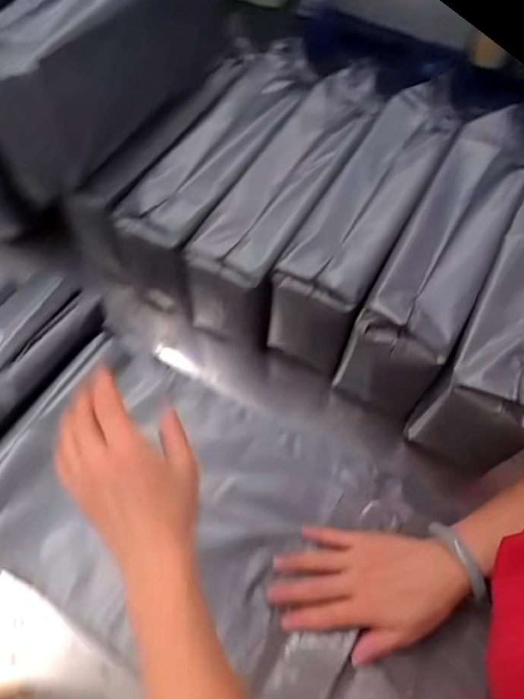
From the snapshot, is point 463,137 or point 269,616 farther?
point 463,137

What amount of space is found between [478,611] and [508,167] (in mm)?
441

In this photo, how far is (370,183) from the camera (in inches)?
21.53

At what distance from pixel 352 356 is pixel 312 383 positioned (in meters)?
0.12

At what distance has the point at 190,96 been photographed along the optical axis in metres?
0.63

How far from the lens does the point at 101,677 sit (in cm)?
48.1

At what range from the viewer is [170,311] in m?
0.63

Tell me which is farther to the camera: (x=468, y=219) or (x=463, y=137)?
(x=463, y=137)

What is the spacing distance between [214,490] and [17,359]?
0.24m

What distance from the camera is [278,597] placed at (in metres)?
0.45

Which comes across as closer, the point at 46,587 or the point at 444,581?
the point at 444,581

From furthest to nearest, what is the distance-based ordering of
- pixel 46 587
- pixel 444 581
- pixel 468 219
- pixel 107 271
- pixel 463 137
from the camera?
pixel 107 271, pixel 463 137, pixel 468 219, pixel 46 587, pixel 444 581

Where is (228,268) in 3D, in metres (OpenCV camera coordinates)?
(-0.032, -0.077, 0.495)

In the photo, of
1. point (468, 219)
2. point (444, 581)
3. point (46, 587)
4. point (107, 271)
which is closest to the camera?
point (444, 581)

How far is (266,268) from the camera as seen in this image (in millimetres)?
495

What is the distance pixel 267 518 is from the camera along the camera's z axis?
491 millimetres

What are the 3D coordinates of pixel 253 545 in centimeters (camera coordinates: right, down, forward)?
(-0.8, 18.3, 47.6)

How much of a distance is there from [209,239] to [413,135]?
273 mm

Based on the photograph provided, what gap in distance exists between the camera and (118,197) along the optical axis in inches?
21.37

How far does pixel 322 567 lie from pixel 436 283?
0.28m

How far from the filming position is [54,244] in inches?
26.32

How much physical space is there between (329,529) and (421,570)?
89mm

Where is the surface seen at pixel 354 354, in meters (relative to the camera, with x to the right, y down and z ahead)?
(0.087, 0.005, 0.490)
